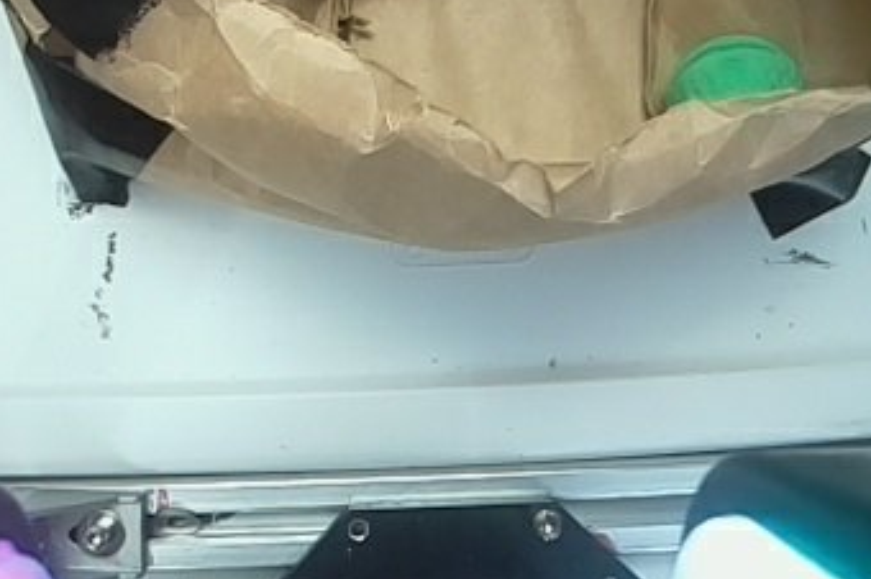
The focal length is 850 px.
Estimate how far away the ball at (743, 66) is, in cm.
26.0
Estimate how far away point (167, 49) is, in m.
0.178
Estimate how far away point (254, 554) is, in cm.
28.3
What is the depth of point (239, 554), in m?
0.283
